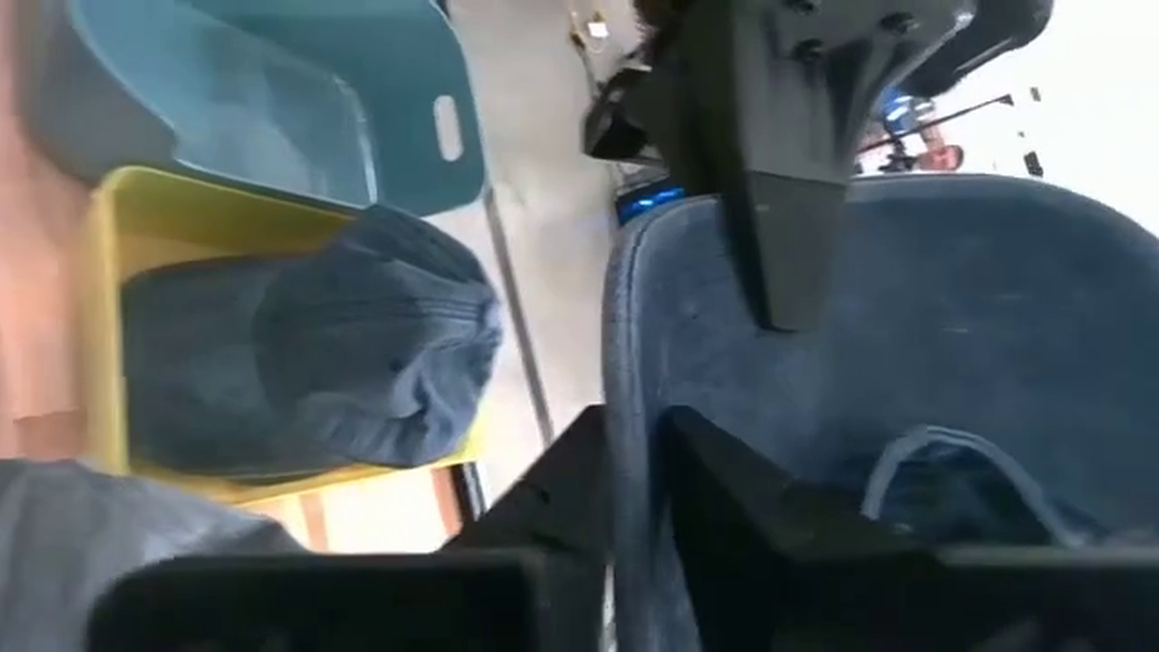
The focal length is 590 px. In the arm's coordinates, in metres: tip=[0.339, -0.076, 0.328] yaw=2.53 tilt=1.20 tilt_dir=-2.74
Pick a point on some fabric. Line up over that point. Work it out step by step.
Fabric: at (308, 361)
Where the gripper would land: (91, 566)
Gap right in the picture ≈ 0.058 m
Gap up in the picture ≈ 0.119 m
Picture right, in the arm's axes = (cos(yaw), sin(yaw)) = (cos(2.53), sin(2.53)) = (-0.819, 0.574)
Picture up, in the arm's axes = (-sin(yaw), cos(yaw)) = (-0.574, -0.819)
Move = gap right × picture right + gap up × picture up = 0.058 × (-0.819, 0.574) + 0.119 × (-0.574, -0.819) = (-0.116, -0.064) m
Target = tip + move = (0.339, -0.076) + (-0.116, -0.064) = (0.223, -0.140) m
Length of the move = √((-0.116)² + (-0.064)²) = 0.132 m
Already lined up (within 0.02 m)? 0.132 ≥ 0.02, so no
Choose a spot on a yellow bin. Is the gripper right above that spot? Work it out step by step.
Yellow bin: at (167, 218)
Where the gripper would land: (91, 566)
Gap right in the picture ≈ -0.025 m (as if seen from straight overhead; perspective puts the point's pixel right of the landing spot)
Gap up in the picture ≈ 0.199 m
Picture right, in the arm's axes = (cos(yaw), sin(yaw)) = (cos(2.53), sin(2.53)) = (-0.819, 0.574)
Picture up, in the arm's axes = (-sin(yaw), cos(yaw)) = (-0.574, -0.819)
Move = gap right × picture right + gap up × picture up = -0.025 × (-0.819, 0.574) + 0.199 × (-0.574, -0.819) = (-0.094, -0.177) m
Target = tip + move = (0.339, -0.076) + (-0.094, -0.177) = (0.245, -0.253) m
Length of the move = √((-0.094)² + (-0.177)²) = 0.200 m
Lined up (within 0.02 m)? 0.200 ≥ 0.02, so no
